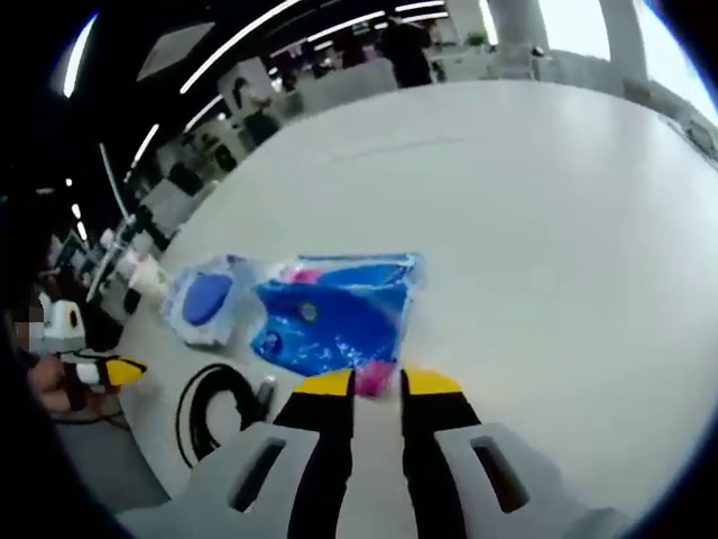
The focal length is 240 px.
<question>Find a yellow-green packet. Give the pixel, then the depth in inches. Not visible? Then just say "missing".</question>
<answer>missing</answer>
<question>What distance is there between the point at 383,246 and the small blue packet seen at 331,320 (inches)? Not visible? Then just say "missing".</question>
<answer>3.4</answer>
